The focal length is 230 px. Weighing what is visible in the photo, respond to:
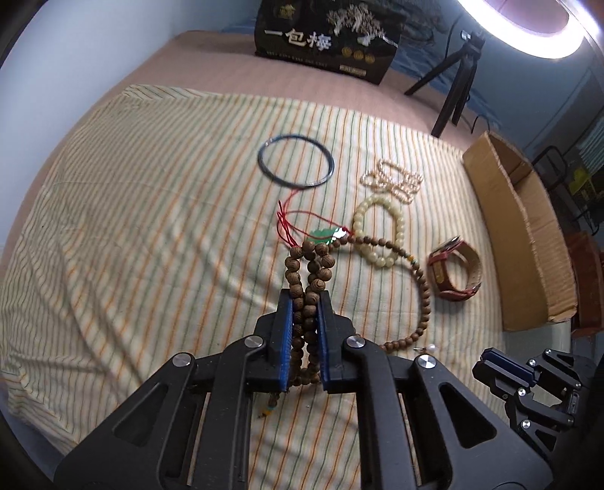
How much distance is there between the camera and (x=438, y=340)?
0.154 meters

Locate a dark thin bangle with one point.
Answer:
(296, 160)

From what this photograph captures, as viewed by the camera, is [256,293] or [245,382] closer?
[245,382]

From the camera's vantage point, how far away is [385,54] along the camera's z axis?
27.5 cm

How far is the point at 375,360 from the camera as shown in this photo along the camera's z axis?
0.223 ft

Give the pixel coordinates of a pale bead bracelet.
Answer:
[379, 233]

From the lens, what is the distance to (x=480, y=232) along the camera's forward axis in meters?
0.214

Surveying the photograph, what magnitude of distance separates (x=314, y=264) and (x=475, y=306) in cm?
17.9

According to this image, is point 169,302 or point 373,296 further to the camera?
point 373,296

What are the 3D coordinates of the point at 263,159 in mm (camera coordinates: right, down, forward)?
(-35, -71, 199)

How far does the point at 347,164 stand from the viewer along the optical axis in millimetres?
217

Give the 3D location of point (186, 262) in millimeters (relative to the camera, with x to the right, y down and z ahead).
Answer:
(-82, 17, 149)

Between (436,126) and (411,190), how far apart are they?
176mm

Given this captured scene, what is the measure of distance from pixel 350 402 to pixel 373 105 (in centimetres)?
35.1

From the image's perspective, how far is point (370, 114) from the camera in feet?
0.894

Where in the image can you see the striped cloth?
(131, 226)

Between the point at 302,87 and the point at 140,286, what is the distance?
0.304 metres

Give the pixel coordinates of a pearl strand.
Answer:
(393, 179)

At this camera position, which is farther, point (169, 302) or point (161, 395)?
point (169, 302)

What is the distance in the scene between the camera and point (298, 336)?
108 mm

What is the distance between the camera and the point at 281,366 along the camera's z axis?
70mm
